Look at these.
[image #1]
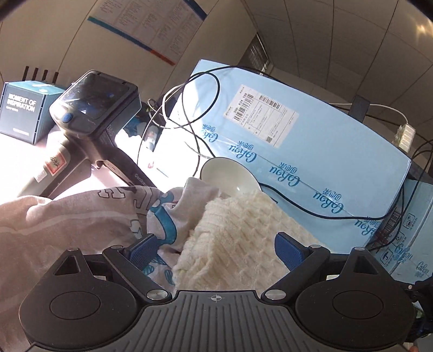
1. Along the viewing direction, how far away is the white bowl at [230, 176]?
13.2 inches, roughly.
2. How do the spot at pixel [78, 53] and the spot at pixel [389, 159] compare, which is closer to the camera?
The spot at pixel [389, 159] is nearer the lens.
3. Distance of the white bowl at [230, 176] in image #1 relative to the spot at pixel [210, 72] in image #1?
About 8.8 inches, straight-line.
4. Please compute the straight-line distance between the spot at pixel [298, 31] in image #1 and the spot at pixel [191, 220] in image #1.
~123.0 inches
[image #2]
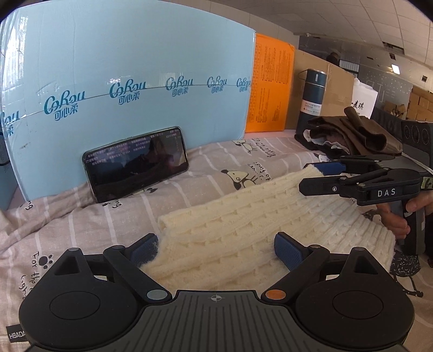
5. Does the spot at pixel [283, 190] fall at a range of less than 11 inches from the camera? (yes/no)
Yes
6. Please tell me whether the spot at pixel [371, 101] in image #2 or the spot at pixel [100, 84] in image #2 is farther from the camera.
The spot at pixel [371, 101] in image #2 is further away.
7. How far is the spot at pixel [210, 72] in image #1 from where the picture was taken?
The camera is 14.5 inches from the spot at pixel [210, 72] in image #1.
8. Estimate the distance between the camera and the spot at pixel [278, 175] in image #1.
The camera is 13.2 inches from the spot at pixel [278, 175] in image #1.
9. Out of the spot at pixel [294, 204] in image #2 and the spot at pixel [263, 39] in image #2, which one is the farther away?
That would be the spot at pixel [263, 39] in image #2.
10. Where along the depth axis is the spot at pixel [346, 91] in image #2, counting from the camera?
It's about 26.1 inches away.
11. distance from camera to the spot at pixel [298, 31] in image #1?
It's about 80.8 inches away.
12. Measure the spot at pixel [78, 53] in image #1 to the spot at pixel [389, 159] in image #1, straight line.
~72.0 inches
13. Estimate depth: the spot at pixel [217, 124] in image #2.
Approximately 15.5 inches.
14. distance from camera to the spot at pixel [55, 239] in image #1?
I'd estimate 4.7 inches.
